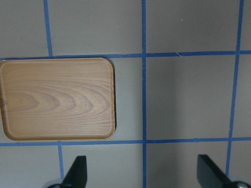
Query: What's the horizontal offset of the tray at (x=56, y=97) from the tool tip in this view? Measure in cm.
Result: Left 20.1 centimetres
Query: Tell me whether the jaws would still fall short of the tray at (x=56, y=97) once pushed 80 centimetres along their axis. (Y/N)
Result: N
